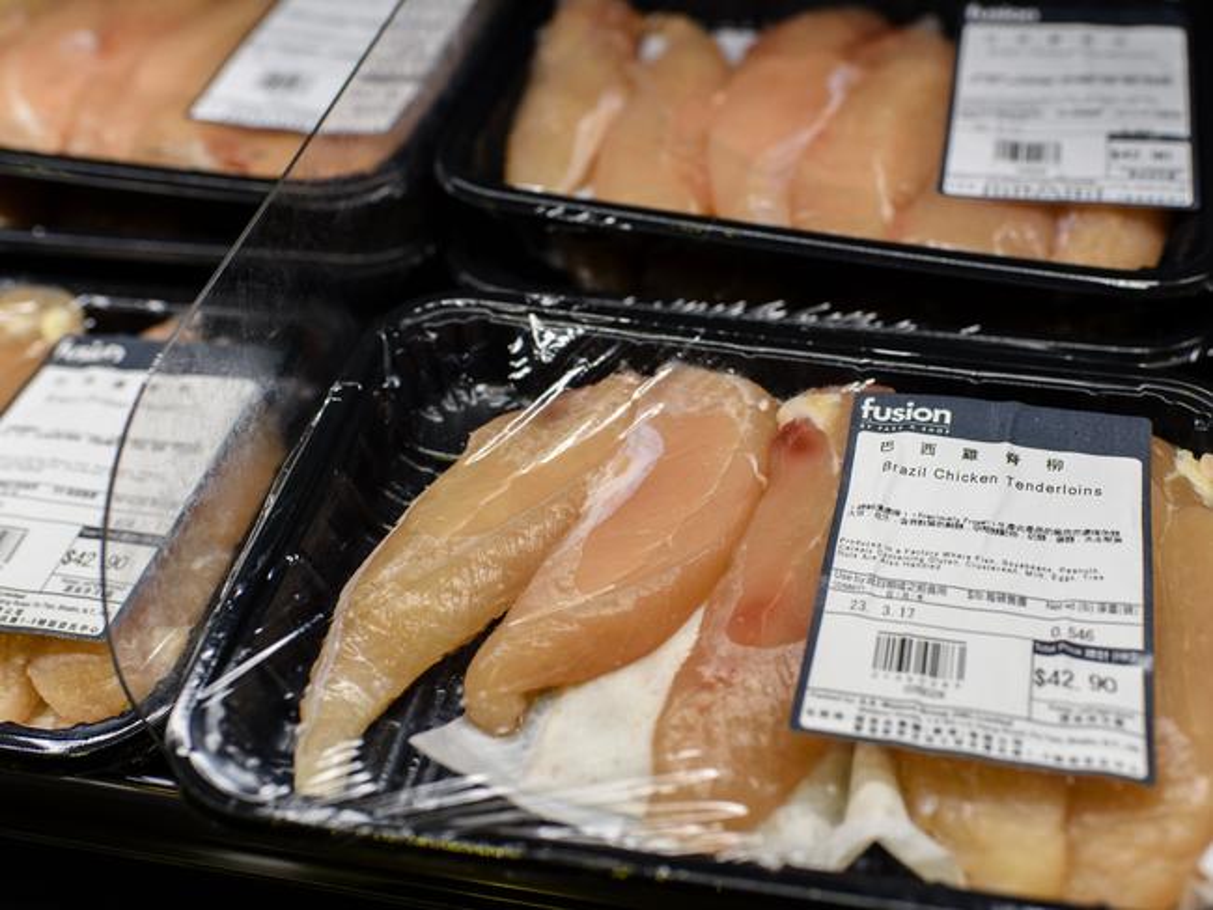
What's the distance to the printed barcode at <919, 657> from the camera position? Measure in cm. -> 40.3 cm.
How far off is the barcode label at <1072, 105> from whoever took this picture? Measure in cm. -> 55.1 cm.
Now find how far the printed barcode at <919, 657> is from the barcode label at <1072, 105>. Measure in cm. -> 20.9 cm.
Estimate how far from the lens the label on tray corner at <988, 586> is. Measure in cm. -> 41.4 cm.
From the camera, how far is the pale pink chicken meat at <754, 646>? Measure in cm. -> 41.8 cm.
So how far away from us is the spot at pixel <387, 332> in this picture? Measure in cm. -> 50.3 cm.
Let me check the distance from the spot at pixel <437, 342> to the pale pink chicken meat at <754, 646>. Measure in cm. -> 13.2 cm.
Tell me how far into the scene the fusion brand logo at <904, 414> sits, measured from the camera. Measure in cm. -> 45.0 cm.
